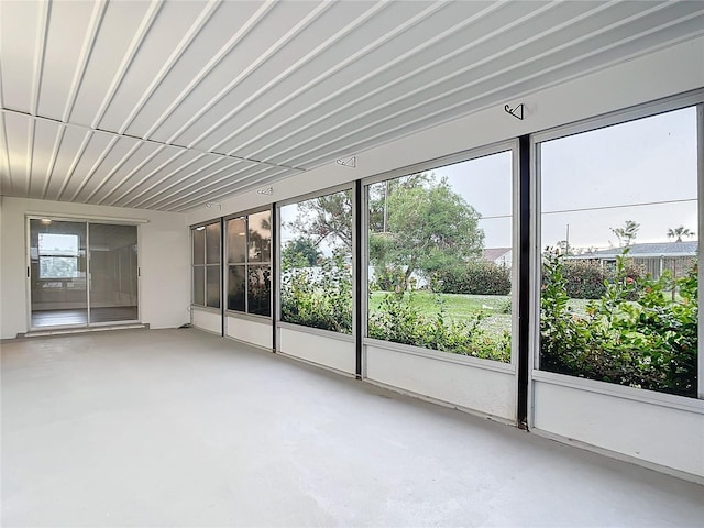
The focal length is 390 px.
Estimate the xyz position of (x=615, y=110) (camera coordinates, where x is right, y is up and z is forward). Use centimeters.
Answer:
(190, 111, 279)

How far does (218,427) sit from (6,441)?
1.58 meters

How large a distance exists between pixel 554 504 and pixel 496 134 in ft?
9.23

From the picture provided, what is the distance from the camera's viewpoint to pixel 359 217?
16.0 feet

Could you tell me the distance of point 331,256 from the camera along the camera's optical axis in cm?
545

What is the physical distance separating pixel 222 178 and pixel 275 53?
377 centimetres

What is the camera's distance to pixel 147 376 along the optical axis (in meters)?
4.90

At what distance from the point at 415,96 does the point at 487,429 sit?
287 cm

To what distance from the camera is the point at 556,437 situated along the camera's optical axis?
10.0ft

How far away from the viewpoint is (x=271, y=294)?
6574 mm

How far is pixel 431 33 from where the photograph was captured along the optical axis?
7.86ft

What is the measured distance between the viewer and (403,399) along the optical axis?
4051 mm

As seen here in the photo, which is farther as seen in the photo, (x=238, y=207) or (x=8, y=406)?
(x=238, y=207)

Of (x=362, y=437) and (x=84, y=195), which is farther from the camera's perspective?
(x=84, y=195)

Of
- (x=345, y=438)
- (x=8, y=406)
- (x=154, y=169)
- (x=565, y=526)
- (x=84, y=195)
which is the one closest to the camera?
(x=565, y=526)

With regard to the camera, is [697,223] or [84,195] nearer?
[697,223]

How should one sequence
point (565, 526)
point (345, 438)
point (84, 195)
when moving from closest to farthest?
point (565, 526)
point (345, 438)
point (84, 195)

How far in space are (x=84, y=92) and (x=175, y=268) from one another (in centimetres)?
671

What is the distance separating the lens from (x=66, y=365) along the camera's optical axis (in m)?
5.48

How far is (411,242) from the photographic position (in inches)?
169

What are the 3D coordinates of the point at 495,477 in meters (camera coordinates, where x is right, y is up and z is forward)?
(0.93, -1.39, 2.51)

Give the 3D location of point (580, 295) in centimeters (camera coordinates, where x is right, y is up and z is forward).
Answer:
(181, -25, 306)

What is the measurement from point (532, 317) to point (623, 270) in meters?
0.73
